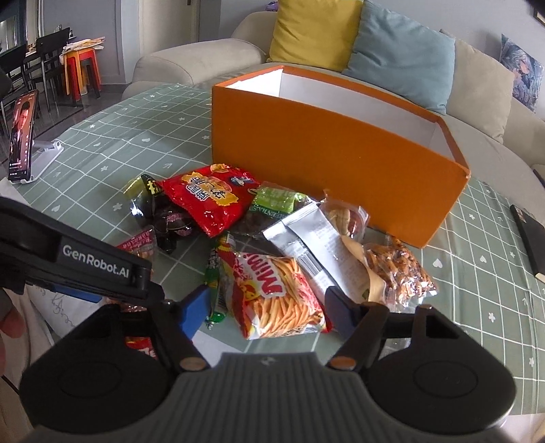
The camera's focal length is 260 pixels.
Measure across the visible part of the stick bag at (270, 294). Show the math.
Physical size ≈ 5.8 cm
Edges: (266, 254), (275, 337)
Size in the image = √((275 - 266)² + (337 - 254)²) = 83 px
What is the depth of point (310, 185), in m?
0.281
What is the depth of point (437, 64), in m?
0.676
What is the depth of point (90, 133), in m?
0.407
